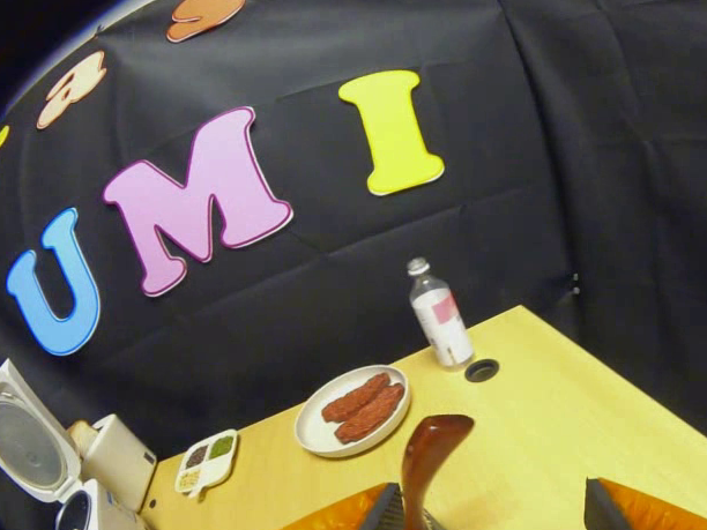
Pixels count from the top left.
Q1. What's the 3D distance pixel [224, 114] to pixel [201, 455] in centimeters?
A1. 73.9 centimeters.

Q2. Is pixel [590, 329] located more distant from the camera compared to pixel [224, 114]?
A2. Yes.

Q3. Compared with pixel [693, 89], is pixel [341, 372] farther from the camera?
A3. Yes.

Q4. Of pixel [340, 120] and pixel [201, 455], which one is farther from the camera?
A4. Pixel [340, 120].

